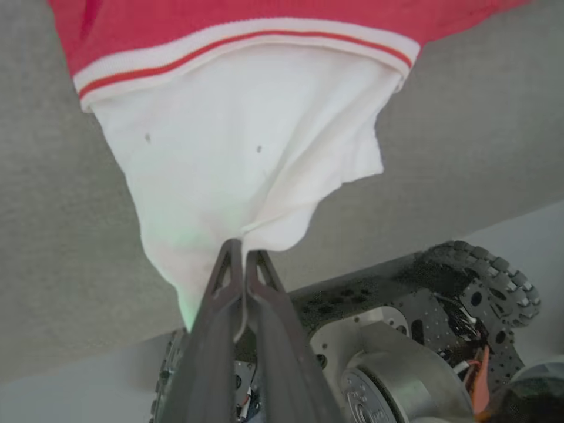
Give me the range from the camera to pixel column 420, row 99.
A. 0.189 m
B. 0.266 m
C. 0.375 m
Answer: A
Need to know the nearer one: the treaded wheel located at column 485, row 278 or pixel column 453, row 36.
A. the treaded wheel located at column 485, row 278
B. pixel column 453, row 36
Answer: B
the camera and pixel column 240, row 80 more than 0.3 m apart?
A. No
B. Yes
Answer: A
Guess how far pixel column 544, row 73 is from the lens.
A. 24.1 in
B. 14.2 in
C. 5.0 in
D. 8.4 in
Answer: D
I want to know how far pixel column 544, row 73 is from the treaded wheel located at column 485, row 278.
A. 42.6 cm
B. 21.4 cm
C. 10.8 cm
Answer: A
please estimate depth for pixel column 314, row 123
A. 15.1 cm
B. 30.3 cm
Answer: A
